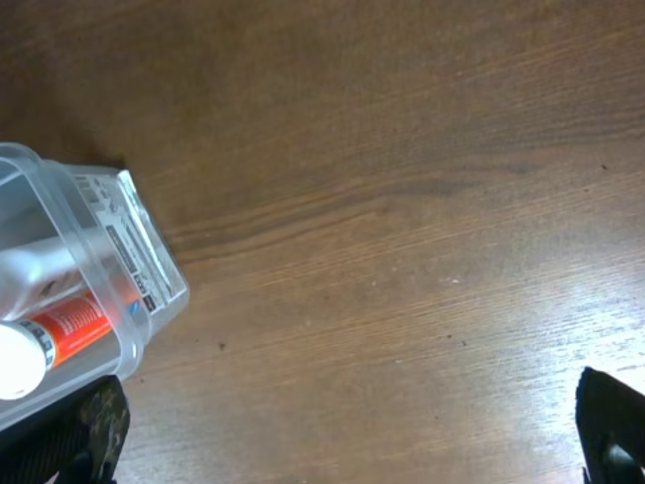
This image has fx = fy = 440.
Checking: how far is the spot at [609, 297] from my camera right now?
28.9cm

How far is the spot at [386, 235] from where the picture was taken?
29.9cm

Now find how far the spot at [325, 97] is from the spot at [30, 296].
20.6cm

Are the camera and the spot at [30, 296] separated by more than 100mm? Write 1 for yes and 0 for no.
1

